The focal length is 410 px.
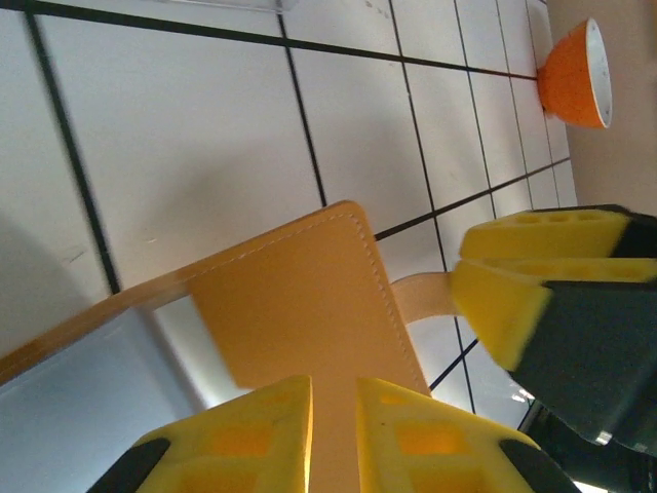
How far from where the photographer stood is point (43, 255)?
11.1 centimetres

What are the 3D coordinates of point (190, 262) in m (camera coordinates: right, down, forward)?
(-0.048, 0.005, 0.142)

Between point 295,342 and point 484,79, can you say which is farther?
point 484,79

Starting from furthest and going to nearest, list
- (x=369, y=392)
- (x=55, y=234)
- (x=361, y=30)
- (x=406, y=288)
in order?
(x=361, y=30) > (x=406, y=288) > (x=55, y=234) > (x=369, y=392)

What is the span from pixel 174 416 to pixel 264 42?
5.91 inches

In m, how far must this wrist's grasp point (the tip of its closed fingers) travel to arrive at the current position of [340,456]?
0.054

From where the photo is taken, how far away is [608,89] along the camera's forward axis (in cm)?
47.5

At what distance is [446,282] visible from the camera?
0.517ft

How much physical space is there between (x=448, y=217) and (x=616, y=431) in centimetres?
17.3

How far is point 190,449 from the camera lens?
2.45 inches

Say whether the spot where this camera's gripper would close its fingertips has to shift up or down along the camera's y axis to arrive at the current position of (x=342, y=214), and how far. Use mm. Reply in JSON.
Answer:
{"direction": "up", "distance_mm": 44}

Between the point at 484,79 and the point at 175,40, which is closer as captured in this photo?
the point at 175,40

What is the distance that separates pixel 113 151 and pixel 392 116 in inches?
6.41

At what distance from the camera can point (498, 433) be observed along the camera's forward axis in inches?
2.58

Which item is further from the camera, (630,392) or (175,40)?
(175,40)

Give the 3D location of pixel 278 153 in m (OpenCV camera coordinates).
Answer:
(-0.021, -0.041, 0.175)

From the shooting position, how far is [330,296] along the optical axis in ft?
0.397

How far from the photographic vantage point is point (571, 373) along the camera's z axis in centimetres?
12.6

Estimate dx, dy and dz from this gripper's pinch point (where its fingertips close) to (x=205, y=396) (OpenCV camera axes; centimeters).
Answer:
(-4.0, 1.3, 3.6)

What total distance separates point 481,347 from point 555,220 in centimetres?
15.5

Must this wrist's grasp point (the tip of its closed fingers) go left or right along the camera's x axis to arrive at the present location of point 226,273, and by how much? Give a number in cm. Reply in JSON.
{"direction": "left", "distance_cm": 3.0}

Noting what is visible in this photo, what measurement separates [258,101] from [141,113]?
51 mm

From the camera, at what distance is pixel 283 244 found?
115mm

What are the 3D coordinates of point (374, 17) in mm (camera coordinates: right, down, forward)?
(28, -135, 235)

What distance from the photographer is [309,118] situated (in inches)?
7.48

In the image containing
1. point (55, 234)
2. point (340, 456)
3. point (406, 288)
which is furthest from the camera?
point (406, 288)

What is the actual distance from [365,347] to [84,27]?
0.131 metres
